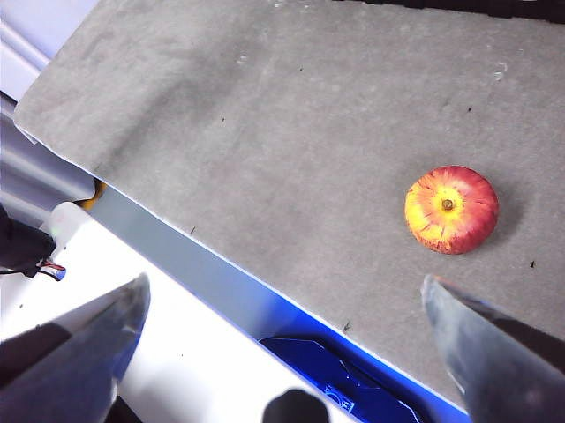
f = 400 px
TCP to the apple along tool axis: 18 cm.
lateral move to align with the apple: 13 cm to the right.
